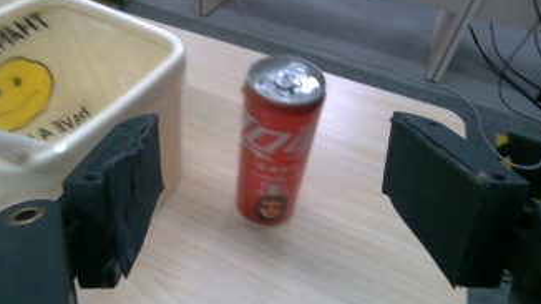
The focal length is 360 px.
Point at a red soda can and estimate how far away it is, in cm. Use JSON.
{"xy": [281, 138], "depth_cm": 24.6}
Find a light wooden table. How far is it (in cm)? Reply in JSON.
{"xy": [352, 251], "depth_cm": 31.2}
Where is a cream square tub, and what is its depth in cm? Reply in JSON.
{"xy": [163, 77], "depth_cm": 24.5}
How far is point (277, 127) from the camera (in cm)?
24.0
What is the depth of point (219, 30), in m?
1.813
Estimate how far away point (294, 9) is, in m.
2.040
